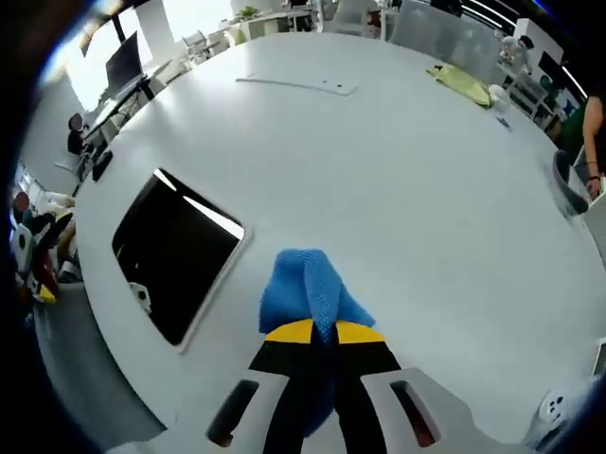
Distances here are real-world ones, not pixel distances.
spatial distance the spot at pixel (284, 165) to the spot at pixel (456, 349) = 28 cm
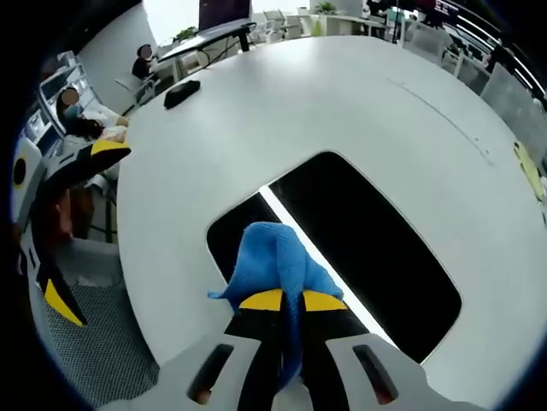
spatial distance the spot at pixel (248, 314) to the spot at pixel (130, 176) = 31 cm
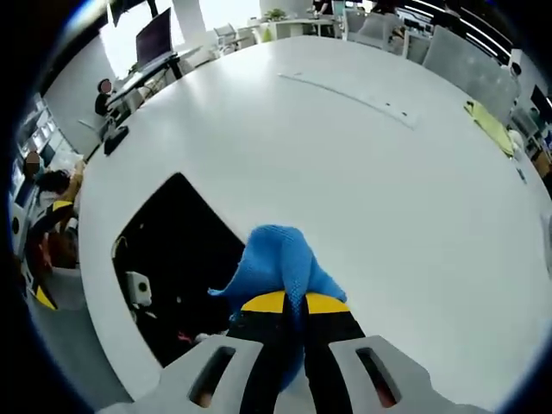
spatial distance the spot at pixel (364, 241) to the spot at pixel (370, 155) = 11 cm
